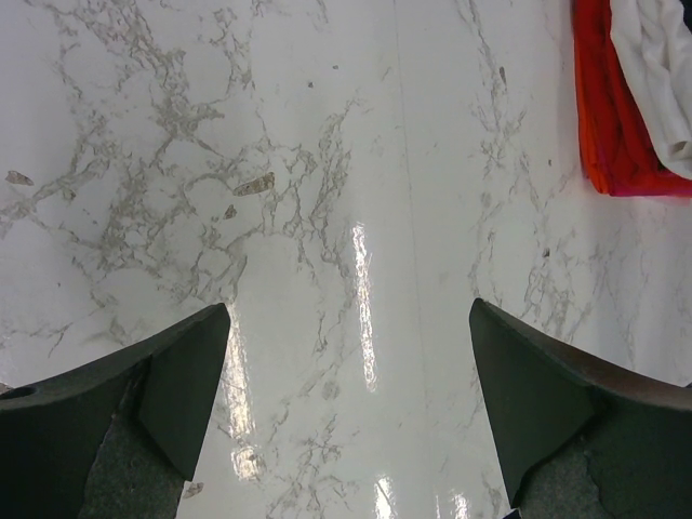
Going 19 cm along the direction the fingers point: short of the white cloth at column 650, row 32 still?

Yes

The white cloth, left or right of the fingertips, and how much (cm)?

right 25.1

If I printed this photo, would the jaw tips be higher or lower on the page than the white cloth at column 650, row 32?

Lower

